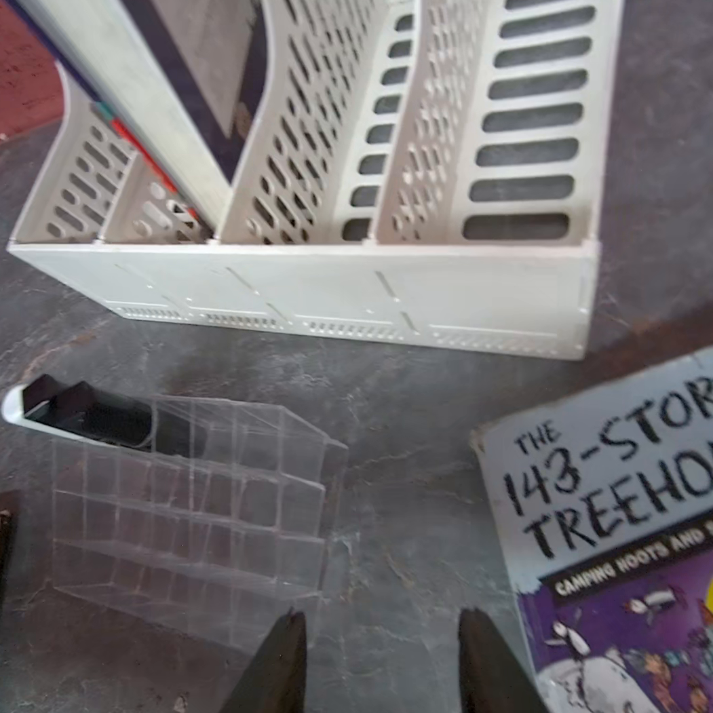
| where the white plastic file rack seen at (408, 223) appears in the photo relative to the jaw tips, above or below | above |
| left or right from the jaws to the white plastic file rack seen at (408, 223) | right |
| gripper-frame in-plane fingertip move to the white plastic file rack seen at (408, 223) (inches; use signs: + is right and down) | [0.5, -2.1] |
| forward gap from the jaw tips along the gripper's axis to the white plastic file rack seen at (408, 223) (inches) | 6.3 |
